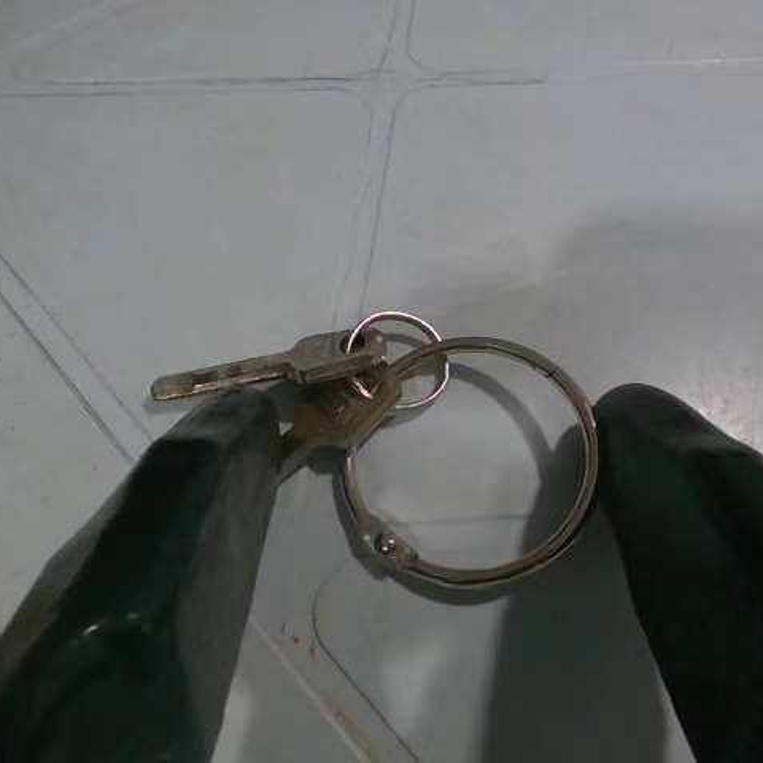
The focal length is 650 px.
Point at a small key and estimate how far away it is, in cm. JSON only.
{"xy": [320, 358], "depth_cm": 10.8}
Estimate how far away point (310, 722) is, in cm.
8.8
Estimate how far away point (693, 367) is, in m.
0.116
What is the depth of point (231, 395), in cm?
9.7
